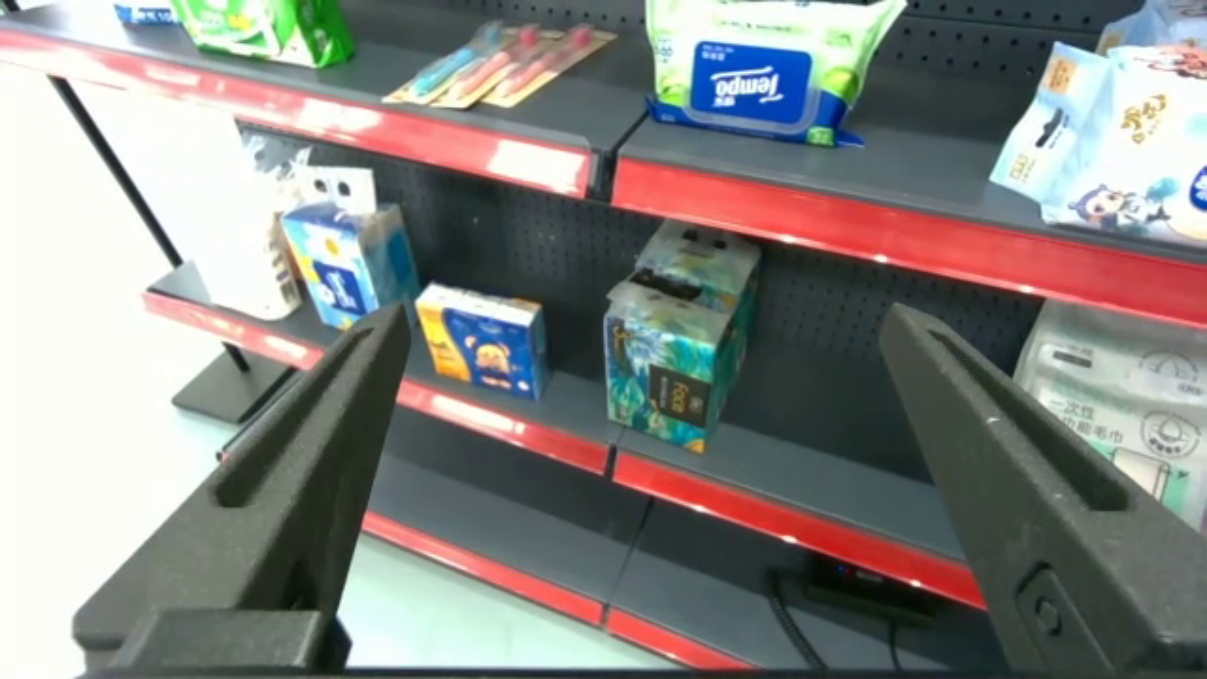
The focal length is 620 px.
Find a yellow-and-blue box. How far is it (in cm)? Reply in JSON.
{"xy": [483, 340], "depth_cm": 75.6}
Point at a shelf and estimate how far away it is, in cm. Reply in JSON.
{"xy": [849, 217], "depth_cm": 45.8}
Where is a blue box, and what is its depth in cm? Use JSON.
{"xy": [349, 264], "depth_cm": 78.5}
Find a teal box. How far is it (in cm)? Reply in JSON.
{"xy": [681, 340], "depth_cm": 64.6}
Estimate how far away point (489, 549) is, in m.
1.01
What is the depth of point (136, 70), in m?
0.64
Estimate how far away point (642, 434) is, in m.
0.77
